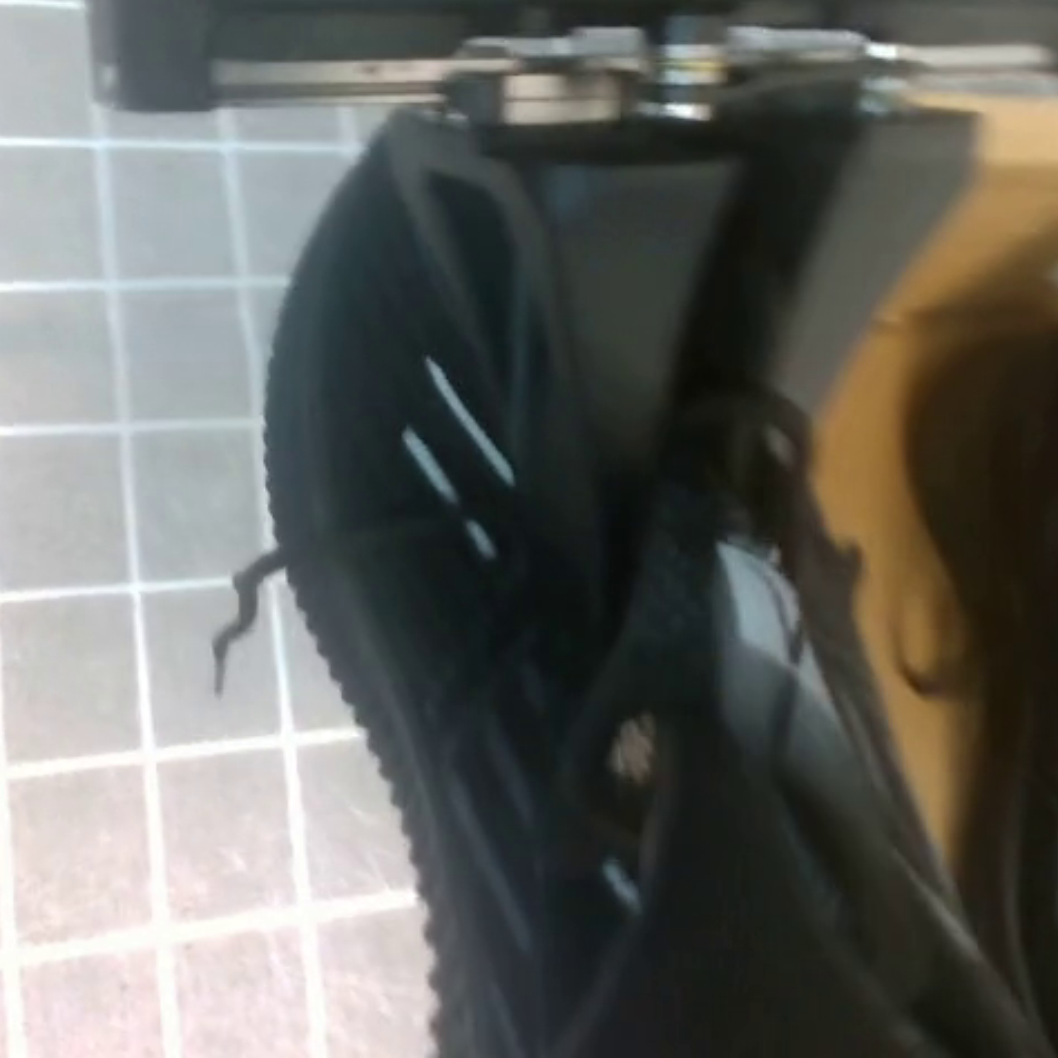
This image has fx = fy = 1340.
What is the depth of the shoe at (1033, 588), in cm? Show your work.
Actual size ≈ 19.7 cm
Opposite edges: (1033, 344), (1033, 1012)
Size in the image = 1012 - 344 = 668 px
Depth = focal length · actual size / size in the image = 1340 · 19.7 / 668 = 39.5 cm
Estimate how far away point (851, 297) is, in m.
0.165
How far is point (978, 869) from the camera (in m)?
0.413
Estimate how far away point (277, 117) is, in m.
0.434
